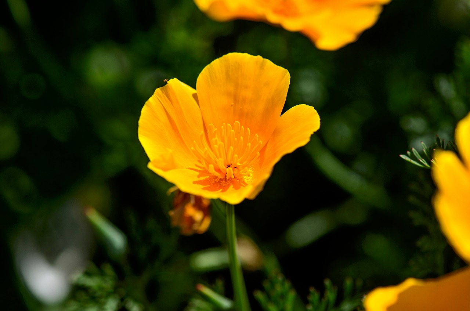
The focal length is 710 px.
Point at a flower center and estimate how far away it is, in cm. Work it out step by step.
Position in the image: (227, 150)
Opposite edges: (191, 150), (258, 150)
Size in pixels = 258 - 191 = 67 px
True size ≈ 2.0 cm
Distance = focal length * true size / size in pixels = 710 * 2.0 / 67 = 21.2 cm
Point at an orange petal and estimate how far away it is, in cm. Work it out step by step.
Position in the image: (202, 184)
Opposite edges: (149, 167), (246, 196)
Size in pixels = sqrt((246 - 149)^2 + (196 - 167)^2) = 101 px
True size ≈ 2.7 cm
Distance = focal length * true size / size in pixels = 710 * 2.7 / 101 = 19.0 cm
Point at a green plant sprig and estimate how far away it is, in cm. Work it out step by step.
Position in the image: (428, 152)
Opposite edges: (406, 161), (455, 142)
Size in pixels = sqrt((455 - 406)^2 + (161 - 142)^2) = 53 px
True size ≈ 1.4 cm
Distance = focal length * true size / size in pixels = 710 * 1.4 / 53 = 18.8 cm
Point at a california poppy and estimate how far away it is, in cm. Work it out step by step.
Position in the image: (224, 127)
Opposite edges: (147, 153), (311, 107)
Size in pixels = sqrt((311 - 147)^2 + (153 - 107)^2) = 170 px
True size ≈ 4.9 cm
Distance = focal length * true size / size in pixels = 710 * 4.9 / 170 = 20.5 cm
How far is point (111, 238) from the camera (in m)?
0.225
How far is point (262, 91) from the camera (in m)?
0.203
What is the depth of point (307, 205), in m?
0.307
